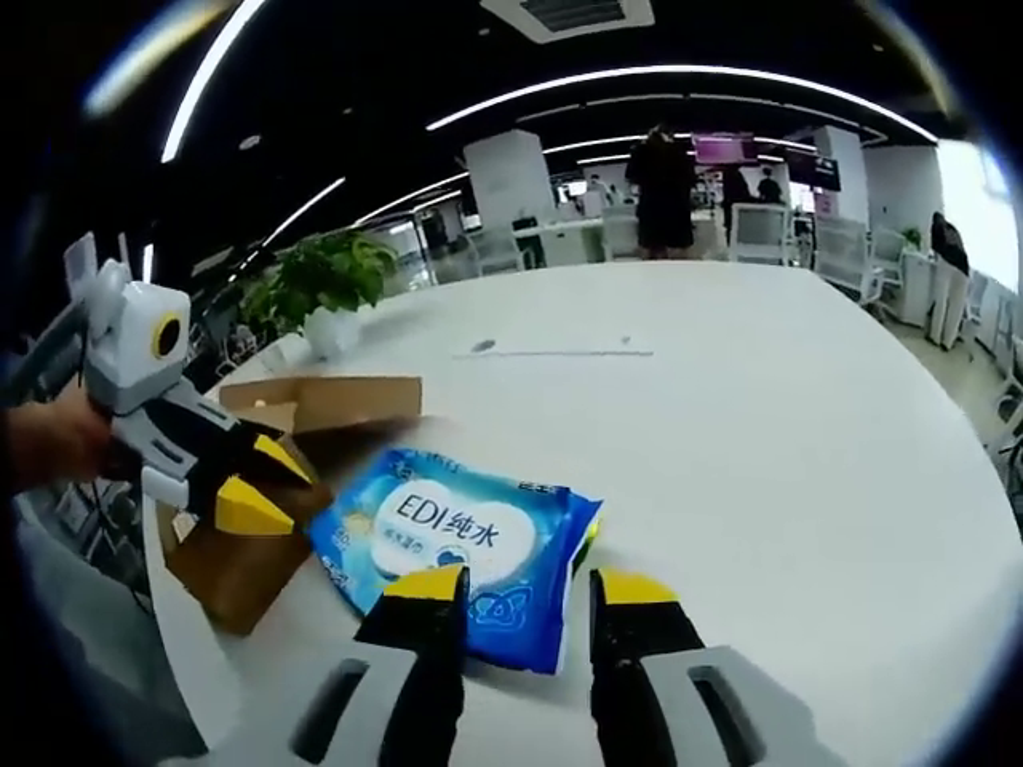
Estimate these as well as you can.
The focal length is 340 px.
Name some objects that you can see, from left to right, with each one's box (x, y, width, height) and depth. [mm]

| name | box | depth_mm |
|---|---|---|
| green potted plant | [240, 230, 156, 126] | 589 |
| blue wet wipes pack | [307, 449, 294, 225] | 204 |
| white office chair | [467, 227, 57, 49] | 3094 |
| white office chair | [603, 206, 35, 56] | 2670 |
| white office chair | [729, 203, 67, 62] | 1692 |

